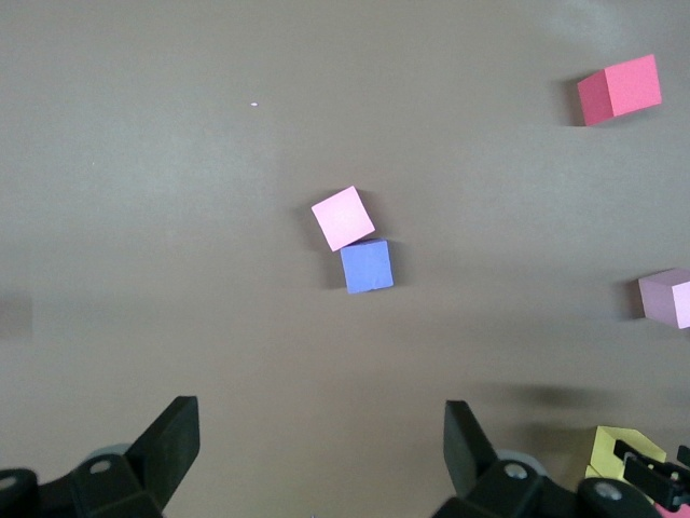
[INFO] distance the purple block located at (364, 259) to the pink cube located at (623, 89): 37.8 cm
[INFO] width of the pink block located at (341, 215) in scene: 5.9 cm
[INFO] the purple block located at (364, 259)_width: 5.7 cm
